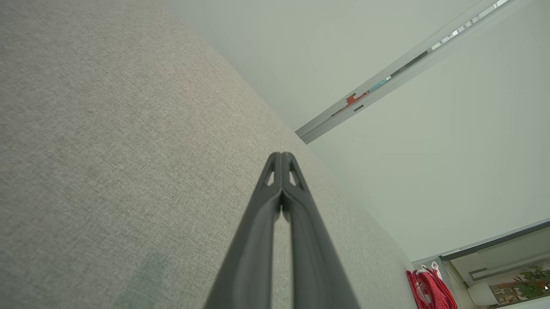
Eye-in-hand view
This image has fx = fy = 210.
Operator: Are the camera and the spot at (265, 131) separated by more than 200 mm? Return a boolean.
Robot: true
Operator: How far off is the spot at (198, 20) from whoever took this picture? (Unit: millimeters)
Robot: 651 mm
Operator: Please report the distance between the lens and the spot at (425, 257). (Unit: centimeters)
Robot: 109.3 cm
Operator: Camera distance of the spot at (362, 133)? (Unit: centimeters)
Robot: 77.4 cm
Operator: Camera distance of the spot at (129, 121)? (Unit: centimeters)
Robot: 18.5 cm
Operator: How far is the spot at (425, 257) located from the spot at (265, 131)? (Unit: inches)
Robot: 49.9 in
